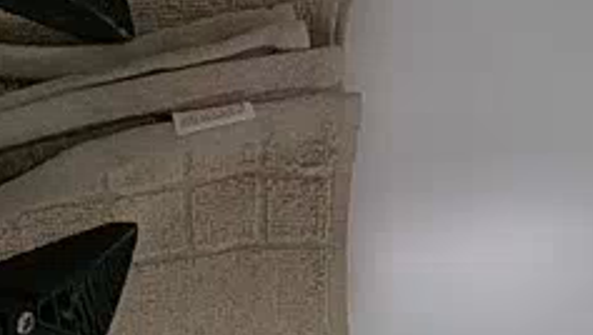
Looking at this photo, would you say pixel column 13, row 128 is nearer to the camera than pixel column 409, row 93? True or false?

true

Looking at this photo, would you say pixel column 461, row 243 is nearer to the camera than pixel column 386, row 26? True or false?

false

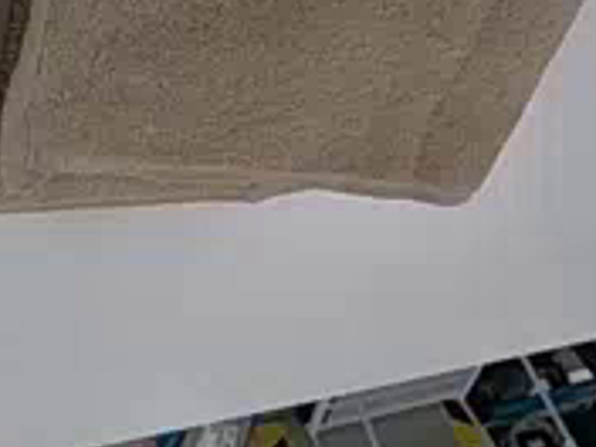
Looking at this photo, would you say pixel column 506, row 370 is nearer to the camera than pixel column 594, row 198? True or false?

false

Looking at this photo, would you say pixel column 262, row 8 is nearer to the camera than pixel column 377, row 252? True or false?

true

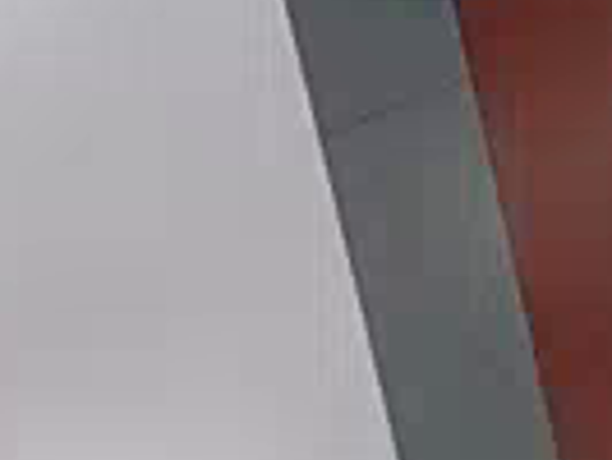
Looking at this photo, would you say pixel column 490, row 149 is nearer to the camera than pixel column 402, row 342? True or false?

false

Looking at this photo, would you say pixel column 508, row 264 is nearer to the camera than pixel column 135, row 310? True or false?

false

